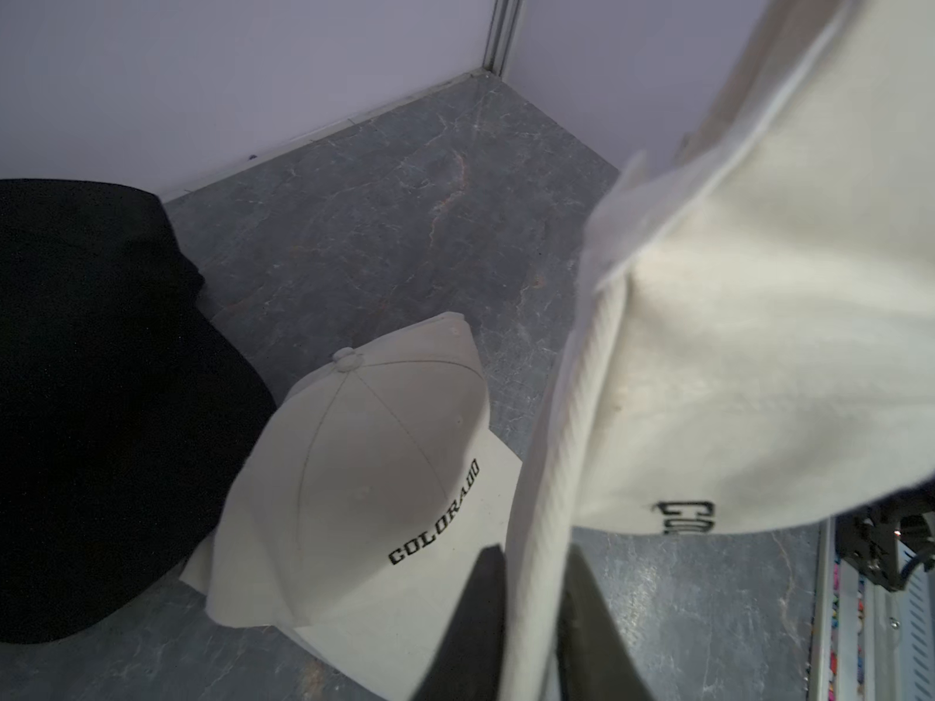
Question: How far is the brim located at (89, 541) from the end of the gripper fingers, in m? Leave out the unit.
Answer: 0.272

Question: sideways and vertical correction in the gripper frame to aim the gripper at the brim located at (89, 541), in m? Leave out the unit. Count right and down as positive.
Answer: -0.238, 0.101

